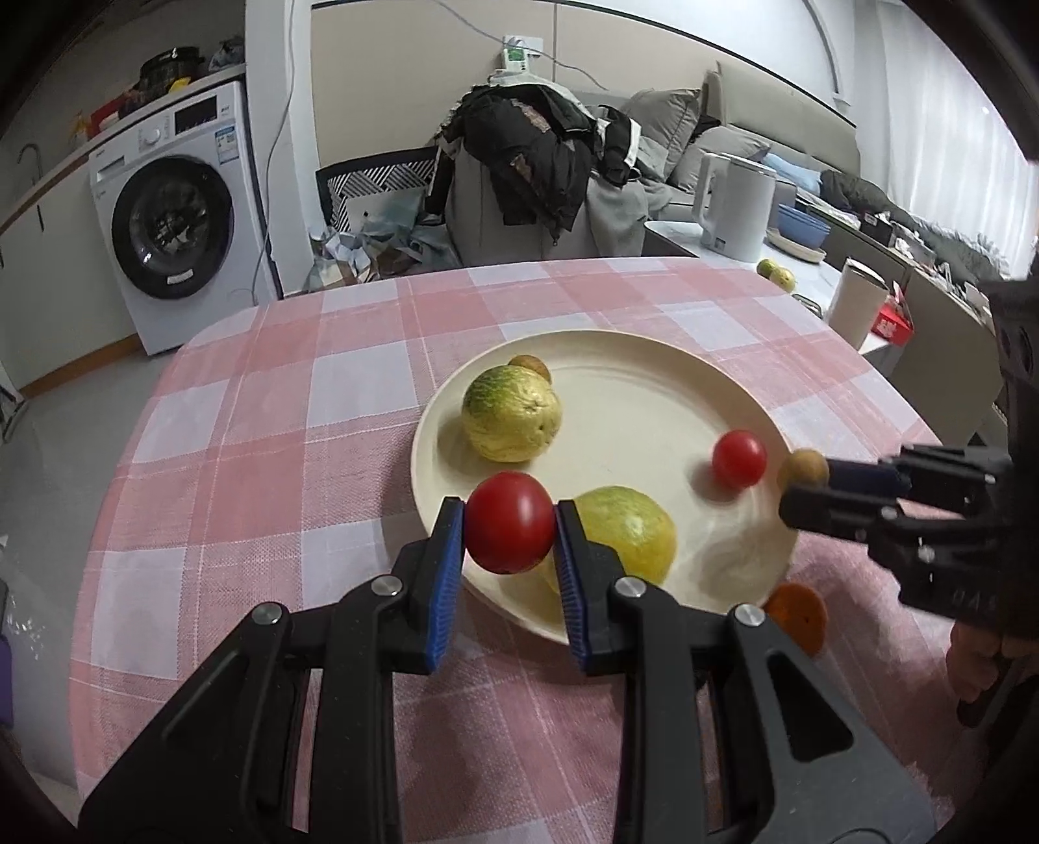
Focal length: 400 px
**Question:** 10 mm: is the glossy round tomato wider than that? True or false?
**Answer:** True

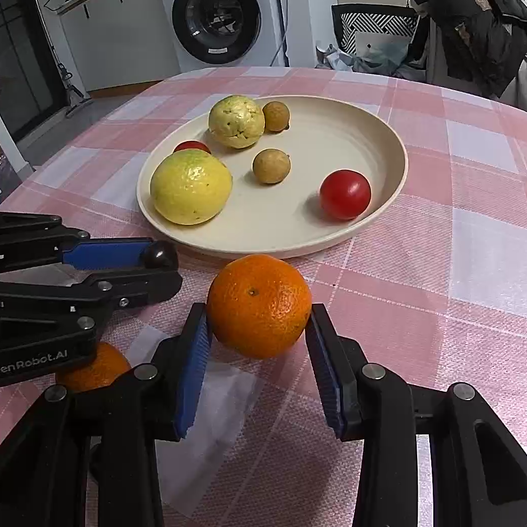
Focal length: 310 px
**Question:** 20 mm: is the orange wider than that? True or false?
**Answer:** True

